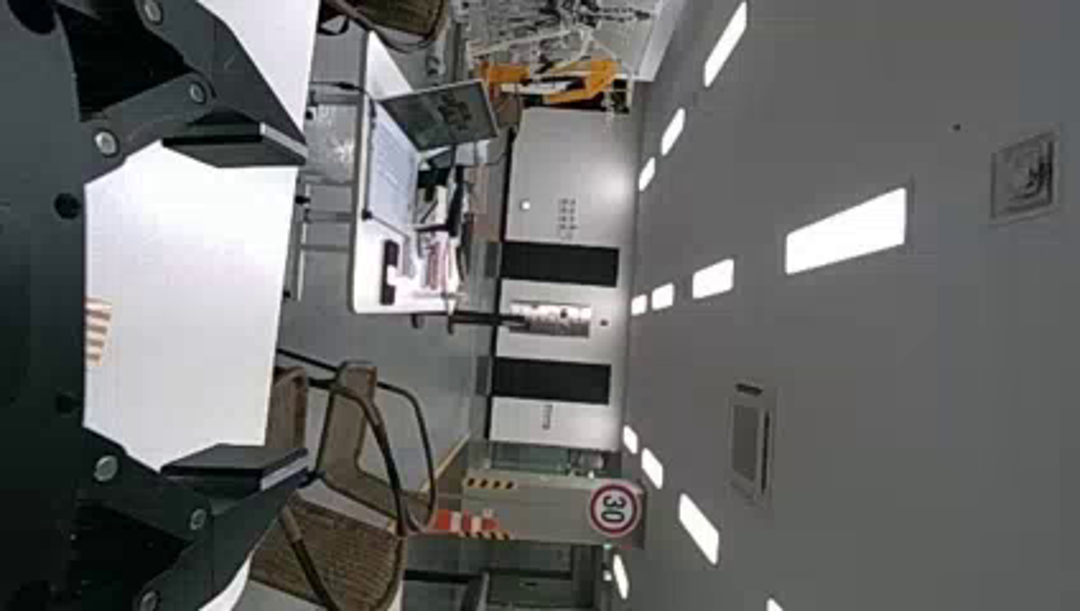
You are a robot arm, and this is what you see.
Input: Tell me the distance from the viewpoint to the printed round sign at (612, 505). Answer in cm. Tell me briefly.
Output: Along the camera's viewing axis, the printed round sign at (612, 505) is 472.2 cm out.
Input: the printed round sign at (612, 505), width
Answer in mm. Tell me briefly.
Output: The printed round sign at (612, 505) has a width of 419 mm.
